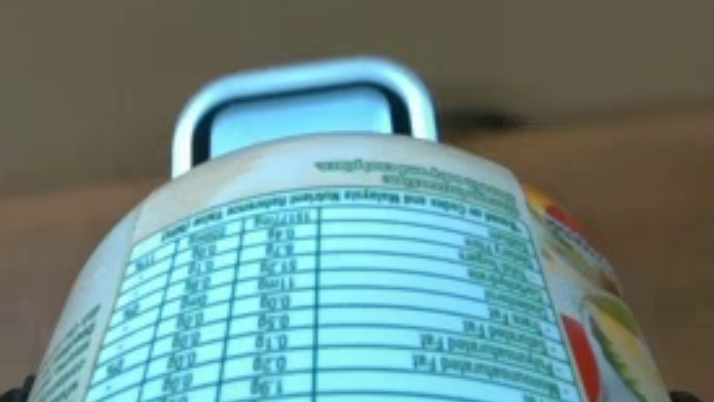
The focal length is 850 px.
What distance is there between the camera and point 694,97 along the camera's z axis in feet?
1.263

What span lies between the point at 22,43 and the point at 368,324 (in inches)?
12.51

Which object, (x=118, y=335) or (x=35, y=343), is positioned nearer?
(x=118, y=335)

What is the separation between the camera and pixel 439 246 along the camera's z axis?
77 mm

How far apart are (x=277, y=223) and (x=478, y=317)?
20mm

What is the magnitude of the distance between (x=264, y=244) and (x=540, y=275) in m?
0.026

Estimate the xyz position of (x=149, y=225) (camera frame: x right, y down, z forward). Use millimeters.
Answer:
(-21, 2, 85)

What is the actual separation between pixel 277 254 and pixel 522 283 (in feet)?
0.073

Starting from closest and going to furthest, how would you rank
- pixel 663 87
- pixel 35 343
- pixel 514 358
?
1. pixel 514 358
2. pixel 35 343
3. pixel 663 87

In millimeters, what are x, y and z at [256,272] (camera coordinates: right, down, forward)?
(-9, 6, 74)

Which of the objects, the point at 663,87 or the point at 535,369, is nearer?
the point at 535,369

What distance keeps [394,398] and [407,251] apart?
16 millimetres

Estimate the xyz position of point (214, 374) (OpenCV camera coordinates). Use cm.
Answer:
(-1.1, 1.3, 6.7)

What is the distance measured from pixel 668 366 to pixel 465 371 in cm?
26.1

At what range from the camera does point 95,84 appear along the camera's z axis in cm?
36.3

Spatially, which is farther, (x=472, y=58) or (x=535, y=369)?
(x=472, y=58)

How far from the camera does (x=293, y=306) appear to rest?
0.070m

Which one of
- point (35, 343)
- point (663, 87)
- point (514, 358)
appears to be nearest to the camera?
point (514, 358)

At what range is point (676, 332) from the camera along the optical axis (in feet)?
1.021

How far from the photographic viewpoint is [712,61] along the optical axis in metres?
0.370

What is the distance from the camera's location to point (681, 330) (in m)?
0.312

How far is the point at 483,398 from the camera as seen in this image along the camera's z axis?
65mm

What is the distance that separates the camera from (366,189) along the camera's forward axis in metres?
0.082
